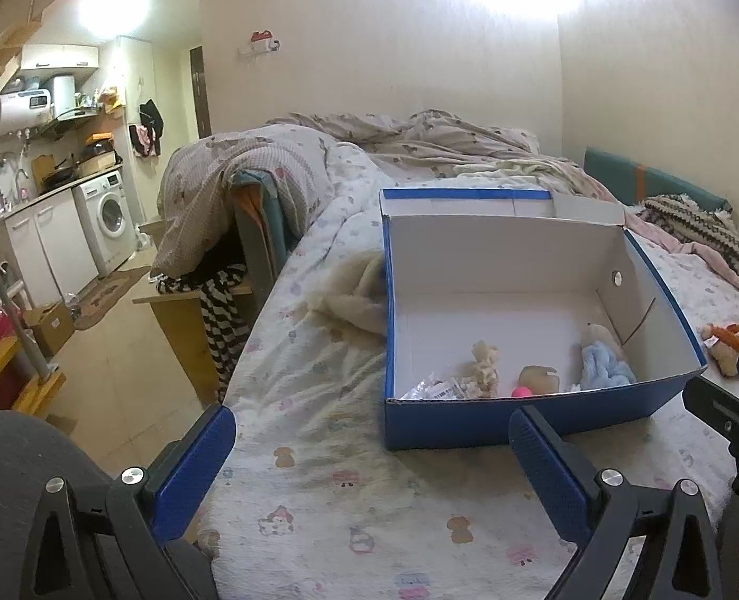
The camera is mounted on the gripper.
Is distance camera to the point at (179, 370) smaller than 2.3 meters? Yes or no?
yes
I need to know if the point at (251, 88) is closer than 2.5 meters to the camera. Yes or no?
yes
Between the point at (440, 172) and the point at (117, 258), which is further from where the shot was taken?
the point at (117, 258)
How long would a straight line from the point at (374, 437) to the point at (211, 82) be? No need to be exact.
2.0 meters
